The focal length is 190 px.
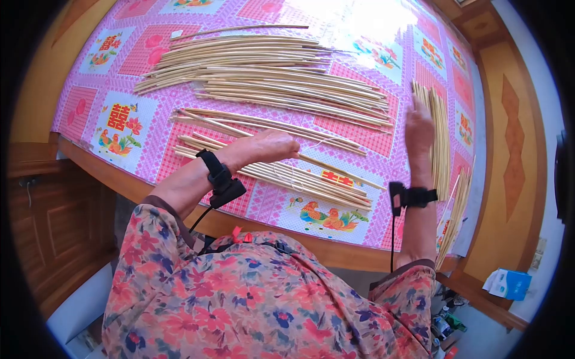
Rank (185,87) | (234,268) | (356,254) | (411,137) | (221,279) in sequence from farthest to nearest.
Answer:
(356,254)
(185,87)
(411,137)
(234,268)
(221,279)

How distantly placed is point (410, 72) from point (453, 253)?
1.02 metres

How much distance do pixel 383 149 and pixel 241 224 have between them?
0.50 m

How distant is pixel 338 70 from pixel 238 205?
51.6 cm

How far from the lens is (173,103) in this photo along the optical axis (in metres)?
0.44

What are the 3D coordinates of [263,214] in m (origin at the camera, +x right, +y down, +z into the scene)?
(-0.067, 0.101, 0.499)

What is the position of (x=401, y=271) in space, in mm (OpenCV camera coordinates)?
(205, 168, 254)

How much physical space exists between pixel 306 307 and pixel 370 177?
46.9 cm

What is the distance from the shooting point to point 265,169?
1.584 ft

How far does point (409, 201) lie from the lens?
0.30 m

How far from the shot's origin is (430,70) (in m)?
0.60

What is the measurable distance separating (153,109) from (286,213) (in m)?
0.52

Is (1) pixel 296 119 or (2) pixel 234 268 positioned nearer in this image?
(2) pixel 234 268

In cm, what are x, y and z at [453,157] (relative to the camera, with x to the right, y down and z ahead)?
(84.8, -10.6, 65.2)

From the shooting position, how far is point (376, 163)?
1.805 feet

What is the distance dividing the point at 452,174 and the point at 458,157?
0.12 m

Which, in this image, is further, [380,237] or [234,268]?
[380,237]

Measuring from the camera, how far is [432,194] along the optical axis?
0.879 feet

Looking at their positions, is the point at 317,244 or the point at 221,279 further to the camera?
the point at 317,244

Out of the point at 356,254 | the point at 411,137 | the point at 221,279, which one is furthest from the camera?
the point at 356,254

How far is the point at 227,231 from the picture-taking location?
0.49 m

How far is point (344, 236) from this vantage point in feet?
1.79

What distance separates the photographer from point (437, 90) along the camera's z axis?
619mm
